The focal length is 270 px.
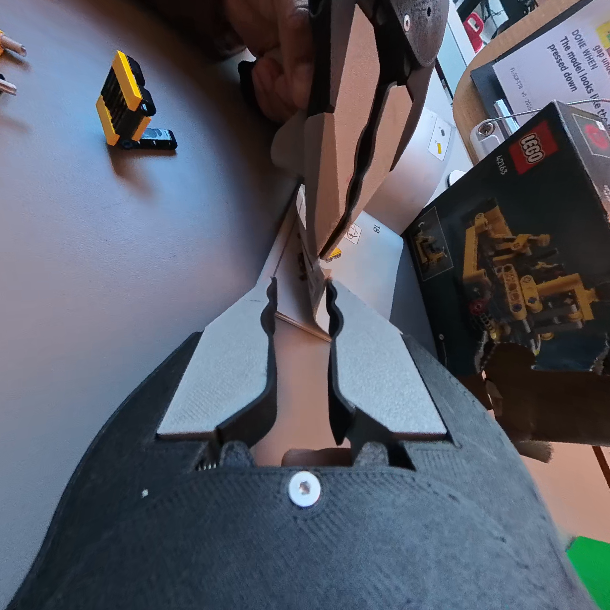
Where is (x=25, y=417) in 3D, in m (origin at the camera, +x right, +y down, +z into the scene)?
(-0.109, 0.043, 0.102)

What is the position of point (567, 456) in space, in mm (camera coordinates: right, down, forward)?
(264, 153, 273)

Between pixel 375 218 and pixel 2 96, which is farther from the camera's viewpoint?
pixel 375 218

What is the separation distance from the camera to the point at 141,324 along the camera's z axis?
13.0 centimetres

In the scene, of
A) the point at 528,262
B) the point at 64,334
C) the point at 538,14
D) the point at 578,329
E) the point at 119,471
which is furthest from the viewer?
the point at 538,14

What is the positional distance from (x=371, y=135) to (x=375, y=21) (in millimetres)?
43

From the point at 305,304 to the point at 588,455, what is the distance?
0.368 m

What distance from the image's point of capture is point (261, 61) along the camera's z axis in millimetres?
167

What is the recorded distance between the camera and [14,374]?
4.10 inches

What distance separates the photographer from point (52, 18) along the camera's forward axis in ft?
0.491

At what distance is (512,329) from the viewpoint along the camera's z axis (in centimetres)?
16.6

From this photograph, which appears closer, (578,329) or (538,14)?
(578,329)

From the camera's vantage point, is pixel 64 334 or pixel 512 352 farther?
pixel 512 352

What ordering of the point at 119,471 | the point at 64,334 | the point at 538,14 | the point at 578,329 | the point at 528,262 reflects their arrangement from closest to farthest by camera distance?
1. the point at 119,471
2. the point at 64,334
3. the point at 578,329
4. the point at 528,262
5. the point at 538,14

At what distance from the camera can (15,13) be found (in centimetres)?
14.1

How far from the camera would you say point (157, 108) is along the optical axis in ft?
0.544

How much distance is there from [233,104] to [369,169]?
127 millimetres

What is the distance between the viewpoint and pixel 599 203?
127mm

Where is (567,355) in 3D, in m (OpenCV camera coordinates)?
(0.133, 0.026, 0.137)

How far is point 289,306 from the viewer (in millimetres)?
169

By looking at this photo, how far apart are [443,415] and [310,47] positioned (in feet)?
0.548

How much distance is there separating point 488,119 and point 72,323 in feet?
1.008

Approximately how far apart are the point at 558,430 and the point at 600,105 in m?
0.228
